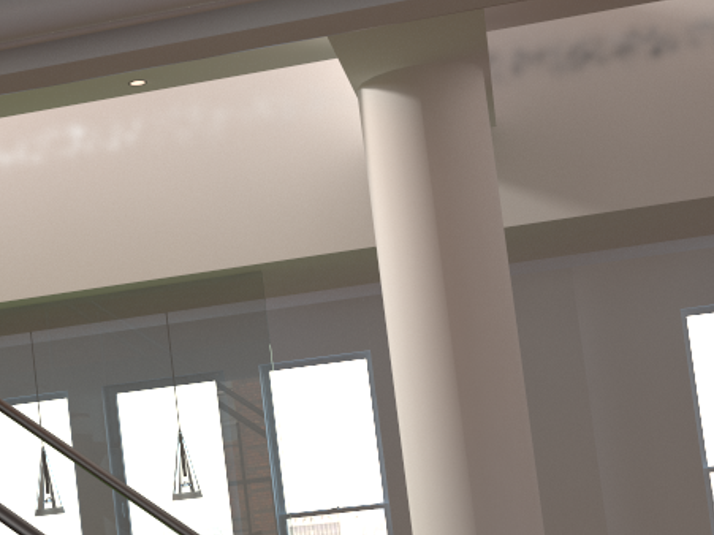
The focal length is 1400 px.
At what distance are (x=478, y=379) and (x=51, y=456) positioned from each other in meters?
1.74

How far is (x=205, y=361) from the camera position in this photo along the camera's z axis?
14.9ft

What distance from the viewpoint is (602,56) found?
14.3ft

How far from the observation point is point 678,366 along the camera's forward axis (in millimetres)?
8857

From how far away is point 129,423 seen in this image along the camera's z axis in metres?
4.53

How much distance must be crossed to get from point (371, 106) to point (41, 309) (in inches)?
61.5

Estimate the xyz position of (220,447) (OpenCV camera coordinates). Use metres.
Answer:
(-0.44, 0.58, 4.48)

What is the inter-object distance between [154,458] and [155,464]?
0.02 meters

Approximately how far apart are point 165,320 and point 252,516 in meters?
0.70

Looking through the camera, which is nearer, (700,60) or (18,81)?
(18,81)

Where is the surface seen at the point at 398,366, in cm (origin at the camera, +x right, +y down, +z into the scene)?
(10, 25, 356)

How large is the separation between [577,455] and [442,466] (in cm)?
545

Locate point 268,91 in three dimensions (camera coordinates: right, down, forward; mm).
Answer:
(-282, -553, 4461)

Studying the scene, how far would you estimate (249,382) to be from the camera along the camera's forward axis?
4503 mm

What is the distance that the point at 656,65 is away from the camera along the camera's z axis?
14.2 feet

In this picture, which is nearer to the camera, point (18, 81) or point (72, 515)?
point (18, 81)

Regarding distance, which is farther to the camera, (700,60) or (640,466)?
(640,466)

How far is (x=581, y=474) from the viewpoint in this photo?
8.72 m

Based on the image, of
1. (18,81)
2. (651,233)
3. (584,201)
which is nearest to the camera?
(18,81)

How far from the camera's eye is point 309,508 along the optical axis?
360 inches

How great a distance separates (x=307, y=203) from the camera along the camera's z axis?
4399mm

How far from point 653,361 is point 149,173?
5.14m

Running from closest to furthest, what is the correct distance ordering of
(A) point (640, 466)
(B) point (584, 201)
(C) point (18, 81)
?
(C) point (18, 81), (B) point (584, 201), (A) point (640, 466)
